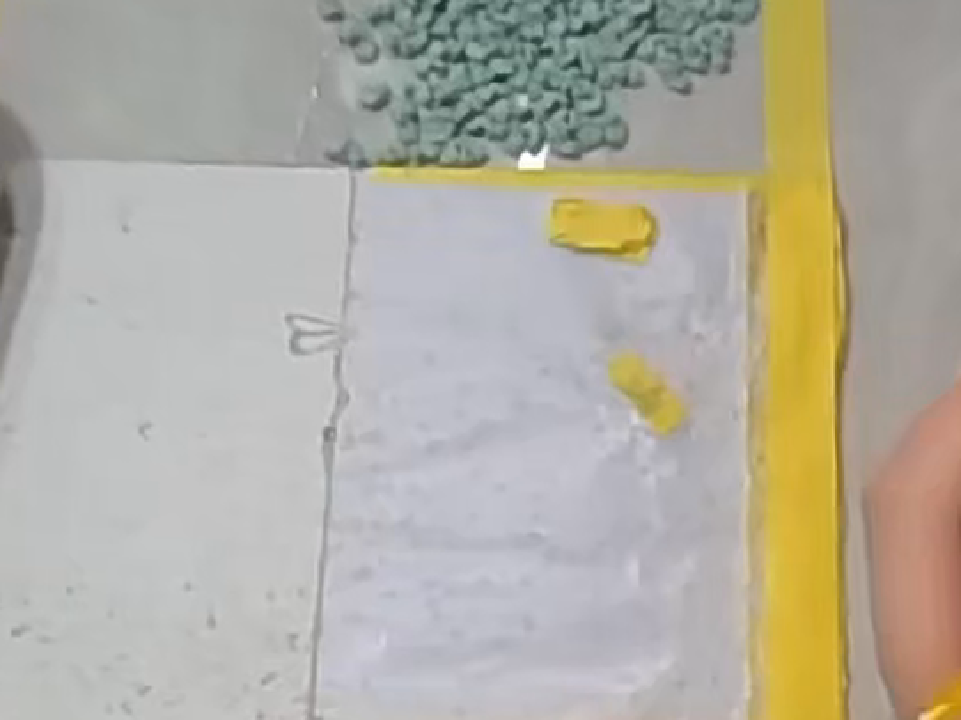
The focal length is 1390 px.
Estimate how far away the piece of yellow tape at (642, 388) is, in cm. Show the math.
Edges: (615, 354), (679, 429)
Actual size ≈ 2.1 cm
Size in pixels = √((679 - 615)² + (429 - 354)²) = 99 px
Distance = focal length · actual size / size in pixels = 1390 · 2.1 / 99 = 29.5 cm
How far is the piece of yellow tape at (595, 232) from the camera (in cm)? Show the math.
Edges: (547, 222), (657, 234)
Actual size ≈ 2.5 cm
Size in pixels = √((657 - 547)² + (234 - 222)²) = 111 px
Distance = focal length · actual size / size in pixels = 1390 · 2.5 / 111 = 31.3 cm
